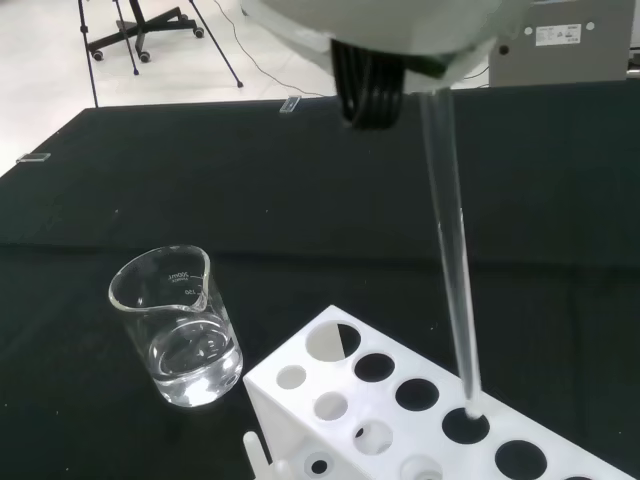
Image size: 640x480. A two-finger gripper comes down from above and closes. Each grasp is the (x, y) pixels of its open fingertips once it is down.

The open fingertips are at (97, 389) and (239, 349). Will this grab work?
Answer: No

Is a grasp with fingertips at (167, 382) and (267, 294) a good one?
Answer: No

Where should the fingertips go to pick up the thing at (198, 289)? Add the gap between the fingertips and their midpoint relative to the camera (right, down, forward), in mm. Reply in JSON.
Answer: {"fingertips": [[108, 336], [233, 282]], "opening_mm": 90, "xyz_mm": [-103, 46, 422]}

